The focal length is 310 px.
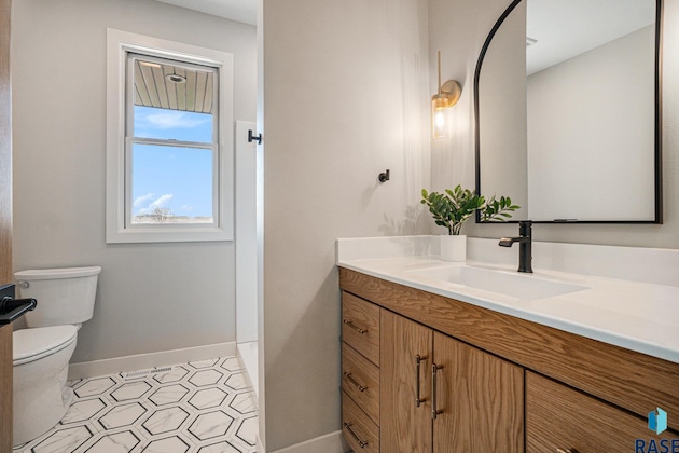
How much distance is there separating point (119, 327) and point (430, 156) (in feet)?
7.93

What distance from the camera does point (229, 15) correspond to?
97.9 inches

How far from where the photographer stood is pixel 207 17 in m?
2.48

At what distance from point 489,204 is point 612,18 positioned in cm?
73

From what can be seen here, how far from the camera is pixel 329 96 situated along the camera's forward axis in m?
1.48

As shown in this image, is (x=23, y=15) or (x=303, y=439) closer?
(x=303, y=439)

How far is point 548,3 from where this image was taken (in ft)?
4.01

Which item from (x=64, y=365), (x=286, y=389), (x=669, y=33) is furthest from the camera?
(x=64, y=365)

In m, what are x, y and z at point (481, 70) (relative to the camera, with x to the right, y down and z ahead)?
(0.67, -0.73, 1.48)

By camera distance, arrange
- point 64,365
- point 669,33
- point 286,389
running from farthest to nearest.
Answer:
point 64,365, point 286,389, point 669,33

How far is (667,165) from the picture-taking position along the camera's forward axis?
0.93m

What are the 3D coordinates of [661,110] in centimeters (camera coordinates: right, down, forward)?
(95, -34, 93)

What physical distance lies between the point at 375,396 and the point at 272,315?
0.53 metres

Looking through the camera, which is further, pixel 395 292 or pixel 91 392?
pixel 91 392

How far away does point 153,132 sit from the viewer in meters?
2.42

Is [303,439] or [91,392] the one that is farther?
[91,392]

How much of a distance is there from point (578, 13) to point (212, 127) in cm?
240

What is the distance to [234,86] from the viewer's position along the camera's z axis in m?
2.56

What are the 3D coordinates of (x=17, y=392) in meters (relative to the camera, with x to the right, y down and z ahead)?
(-1.55, 0.80, 1.51)

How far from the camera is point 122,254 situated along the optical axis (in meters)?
2.26

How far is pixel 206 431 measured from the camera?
1.63 metres

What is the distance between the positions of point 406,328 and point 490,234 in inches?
27.6

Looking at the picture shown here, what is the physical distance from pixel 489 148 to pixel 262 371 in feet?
4.73
